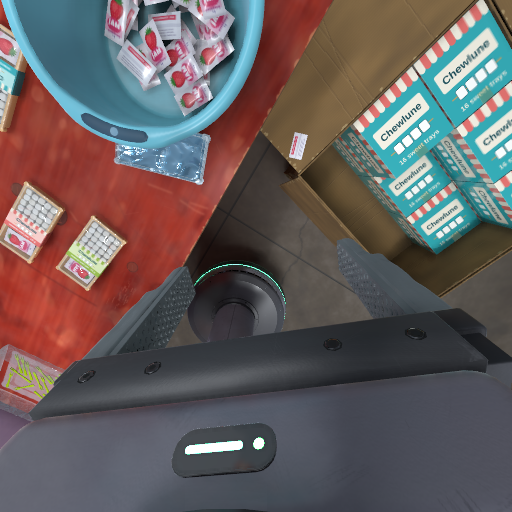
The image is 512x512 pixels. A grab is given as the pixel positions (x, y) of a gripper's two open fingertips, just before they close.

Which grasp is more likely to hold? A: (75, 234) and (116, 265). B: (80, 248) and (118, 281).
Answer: A

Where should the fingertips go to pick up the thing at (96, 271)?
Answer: [[73, 237], [114, 268]]

